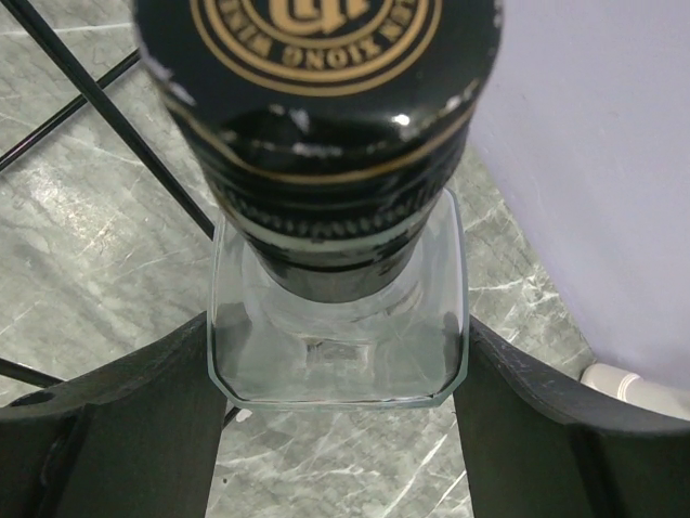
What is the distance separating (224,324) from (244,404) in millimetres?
21

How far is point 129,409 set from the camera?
0.077 meters

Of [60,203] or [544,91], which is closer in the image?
[60,203]

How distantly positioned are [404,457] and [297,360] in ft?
0.967

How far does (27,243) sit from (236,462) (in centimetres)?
19.0

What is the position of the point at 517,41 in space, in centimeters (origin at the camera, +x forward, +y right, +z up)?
(29.1, 10.9, 13.8)

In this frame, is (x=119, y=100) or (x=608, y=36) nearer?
(x=608, y=36)

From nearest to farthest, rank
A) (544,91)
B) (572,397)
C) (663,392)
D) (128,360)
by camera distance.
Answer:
(572,397)
(128,360)
(544,91)
(663,392)

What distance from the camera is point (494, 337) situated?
114 millimetres

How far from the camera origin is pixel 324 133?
0.051m

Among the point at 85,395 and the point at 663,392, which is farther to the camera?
the point at 663,392

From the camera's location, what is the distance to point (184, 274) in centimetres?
30.6

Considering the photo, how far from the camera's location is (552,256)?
0.403 meters

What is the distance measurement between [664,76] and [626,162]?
6.3cm

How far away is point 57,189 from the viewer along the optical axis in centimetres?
27.8

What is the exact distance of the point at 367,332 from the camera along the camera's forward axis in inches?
4.58

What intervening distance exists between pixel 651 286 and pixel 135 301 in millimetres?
365

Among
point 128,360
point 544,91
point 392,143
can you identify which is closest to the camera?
point 392,143

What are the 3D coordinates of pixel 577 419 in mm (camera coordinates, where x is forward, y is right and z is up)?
(64, 33, -23)

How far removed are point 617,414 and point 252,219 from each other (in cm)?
6.1

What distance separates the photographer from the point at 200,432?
0.355 ft

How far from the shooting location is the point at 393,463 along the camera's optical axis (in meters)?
0.369

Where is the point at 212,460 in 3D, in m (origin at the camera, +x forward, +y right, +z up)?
(0.118, -0.033, -0.050)
